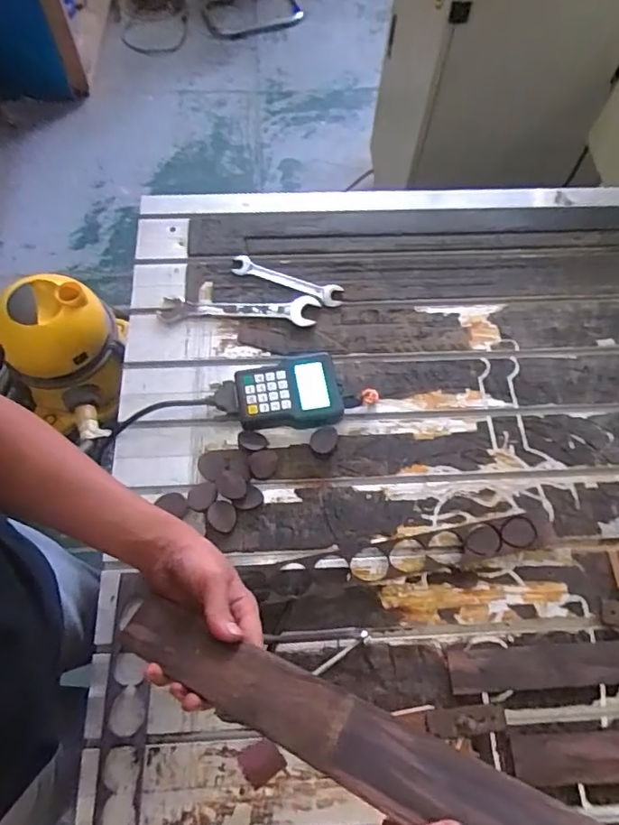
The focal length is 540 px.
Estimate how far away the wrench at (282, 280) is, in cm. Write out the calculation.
Opposite edges: (232, 264), (341, 299)
Actual size parallel to the image plane ≈ 19.0 cm
Size in the image = √((341 − 232)² + (299 − 264)²) = 114 px
Distance from the camera = focal length × actual size / size in the image = 540 × 19.0 / 114 = 90.0 cm
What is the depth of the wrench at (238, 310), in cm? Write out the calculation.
Opposite edges: (158, 307), (320, 307)
Actual size parallel to the image plane ≈ 26.1 cm
Size in the image = 320 − 158 = 162 px
Distance from the camera = focal length × actual size / size in the image = 540 × 26.1 / 162 = 87.0 cm
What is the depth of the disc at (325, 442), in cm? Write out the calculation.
Opposite edges: (324, 426), (324, 456)
Actual size parallel to the image plane ≈ 4.2 cm
Size in the image = 456 − 426 = 30 px
Distance from the camera = focal length × actual size / size in the image = 540 × 4.2 / 30 = 75.6 cm
